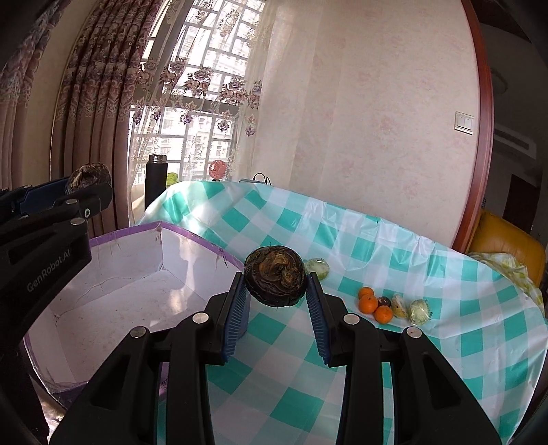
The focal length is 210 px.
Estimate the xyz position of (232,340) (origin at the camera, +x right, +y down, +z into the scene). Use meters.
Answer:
(-0.017, 0.046, 0.075)

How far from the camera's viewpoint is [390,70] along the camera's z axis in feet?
2.36

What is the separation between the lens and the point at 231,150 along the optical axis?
1.36 m

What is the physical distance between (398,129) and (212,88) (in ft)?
3.31

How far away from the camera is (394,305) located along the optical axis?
38.7 cm

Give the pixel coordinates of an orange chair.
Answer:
(510, 243)

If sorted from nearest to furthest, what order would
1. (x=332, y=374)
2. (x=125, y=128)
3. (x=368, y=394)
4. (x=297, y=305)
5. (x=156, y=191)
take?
(x=368, y=394), (x=332, y=374), (x=297, y=305), (x=156, y=191), (x=125, y=128)

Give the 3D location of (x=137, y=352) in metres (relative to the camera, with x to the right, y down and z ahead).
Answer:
(-0.046, 0.042, 0.050)

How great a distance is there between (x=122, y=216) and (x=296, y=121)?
0.92 m

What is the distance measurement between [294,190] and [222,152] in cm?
62.8

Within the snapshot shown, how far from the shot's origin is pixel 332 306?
0.278 feet

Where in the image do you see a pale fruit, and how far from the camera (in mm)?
(318,266), 505 mm

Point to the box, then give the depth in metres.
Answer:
[113,291], 0.316 metres

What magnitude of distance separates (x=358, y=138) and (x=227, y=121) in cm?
75.0

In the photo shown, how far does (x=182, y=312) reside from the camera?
0.33 meters

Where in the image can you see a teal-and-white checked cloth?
[387,383]

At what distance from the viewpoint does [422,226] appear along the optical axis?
0.76 meters

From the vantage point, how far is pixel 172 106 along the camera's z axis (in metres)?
0.90

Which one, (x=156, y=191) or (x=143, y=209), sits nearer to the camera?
(x=156, y=191)

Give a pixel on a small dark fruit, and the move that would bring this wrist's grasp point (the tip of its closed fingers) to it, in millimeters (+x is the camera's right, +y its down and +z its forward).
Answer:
[384, 302], offset (241, 130, 277)

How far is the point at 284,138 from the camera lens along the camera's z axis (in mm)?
1015

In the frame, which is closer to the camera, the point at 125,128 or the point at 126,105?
the point at 126,105
